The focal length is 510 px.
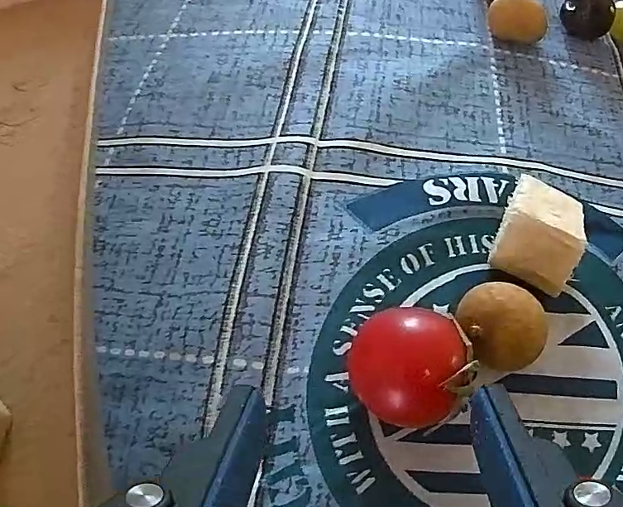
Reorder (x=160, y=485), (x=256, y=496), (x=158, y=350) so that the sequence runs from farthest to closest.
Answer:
(x=158, y=350)
(x=256, y=496)
(x=160, y=485)

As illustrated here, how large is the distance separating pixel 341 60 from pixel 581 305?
141 millimetres

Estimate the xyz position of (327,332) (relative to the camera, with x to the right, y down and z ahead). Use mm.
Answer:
(5, 24, 154)

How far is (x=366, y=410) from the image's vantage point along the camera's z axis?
142mm

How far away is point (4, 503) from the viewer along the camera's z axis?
0.417ft

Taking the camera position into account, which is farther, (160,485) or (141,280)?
(141,280)

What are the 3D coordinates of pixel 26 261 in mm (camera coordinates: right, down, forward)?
(-105, 2, 167)

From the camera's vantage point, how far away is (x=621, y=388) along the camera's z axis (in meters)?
0.138

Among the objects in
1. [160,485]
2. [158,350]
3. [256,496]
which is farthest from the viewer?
[158,350]

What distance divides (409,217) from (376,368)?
0.213 ft

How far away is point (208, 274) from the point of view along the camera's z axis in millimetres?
166

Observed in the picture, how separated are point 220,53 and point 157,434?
6.47 inches

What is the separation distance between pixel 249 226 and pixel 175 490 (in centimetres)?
10.6

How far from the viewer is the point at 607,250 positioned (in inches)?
6.37

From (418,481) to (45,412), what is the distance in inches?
4.58

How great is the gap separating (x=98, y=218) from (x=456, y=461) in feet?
0.490

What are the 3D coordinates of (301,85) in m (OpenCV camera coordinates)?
(-0.005, -0.070, 0.205)

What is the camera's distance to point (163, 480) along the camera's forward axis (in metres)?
0.082

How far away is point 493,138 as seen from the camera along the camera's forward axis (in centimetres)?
18.9

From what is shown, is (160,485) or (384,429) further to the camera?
(384,429)

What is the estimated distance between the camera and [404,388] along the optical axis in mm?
122

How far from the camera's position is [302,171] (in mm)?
184

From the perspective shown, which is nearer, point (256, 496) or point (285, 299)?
point (256, 496)
